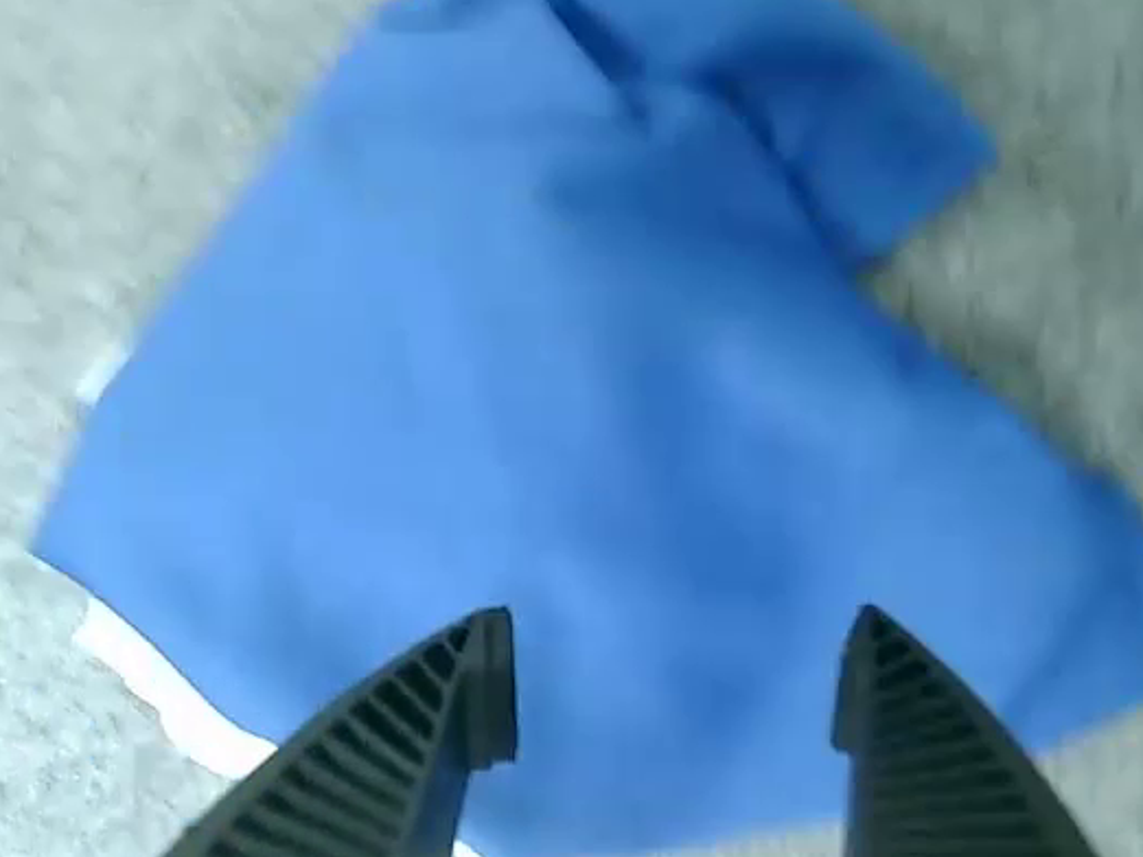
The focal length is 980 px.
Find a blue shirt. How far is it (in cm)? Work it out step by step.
Position in the image: (598, 382)
Endpoints: (365, 26), (732, 837)
Size in pixels = √((732 − 365)² + (837 − 26)²) = 890 px
Real size ≈ 22.8 cm
Distance from the camera = focal length × real size ÷ size in pixels = 980 × 22.8 ÷ 890 = 25.1 cm
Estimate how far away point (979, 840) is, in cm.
8.7
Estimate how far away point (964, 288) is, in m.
0.24
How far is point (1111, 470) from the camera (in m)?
0.24
